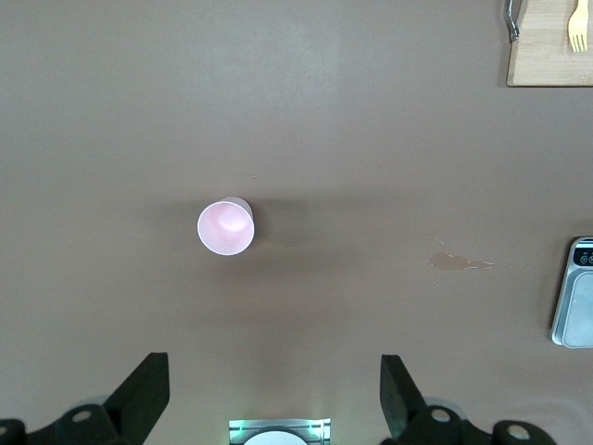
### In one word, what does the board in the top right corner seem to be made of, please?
Wood

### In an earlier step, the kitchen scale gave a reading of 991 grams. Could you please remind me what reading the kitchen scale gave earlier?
The kitchen scale read 991 grams.

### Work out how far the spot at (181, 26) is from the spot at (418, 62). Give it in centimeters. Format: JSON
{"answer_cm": 33.5}

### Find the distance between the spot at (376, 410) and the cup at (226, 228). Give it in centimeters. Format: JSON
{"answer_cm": 45.6}

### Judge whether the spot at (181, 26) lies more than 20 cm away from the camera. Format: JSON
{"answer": true}

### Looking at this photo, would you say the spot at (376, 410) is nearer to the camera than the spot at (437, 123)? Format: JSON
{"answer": false}

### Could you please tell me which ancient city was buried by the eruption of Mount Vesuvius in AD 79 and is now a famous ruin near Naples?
Pompeii

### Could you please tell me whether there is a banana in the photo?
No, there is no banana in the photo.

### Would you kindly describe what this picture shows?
A pale pink cup stands on a greyish-brown surface with a small spill to its right, a fork on a wooden board at the top right, a pale blue object at the right edge, and black gripper parts along the bottom.

